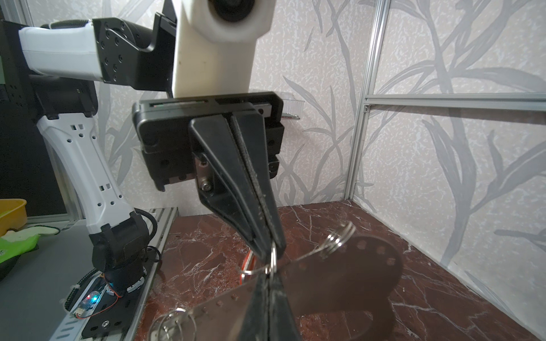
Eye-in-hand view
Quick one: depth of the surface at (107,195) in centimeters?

34.6

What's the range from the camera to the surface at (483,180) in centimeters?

44.6

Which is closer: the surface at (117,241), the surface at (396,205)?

surface at (117,241)

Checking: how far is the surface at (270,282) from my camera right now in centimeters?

8.4

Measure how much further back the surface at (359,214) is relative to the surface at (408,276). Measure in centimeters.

25.3

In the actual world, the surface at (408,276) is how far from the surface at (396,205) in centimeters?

25.6

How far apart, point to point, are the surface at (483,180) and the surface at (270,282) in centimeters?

62.1

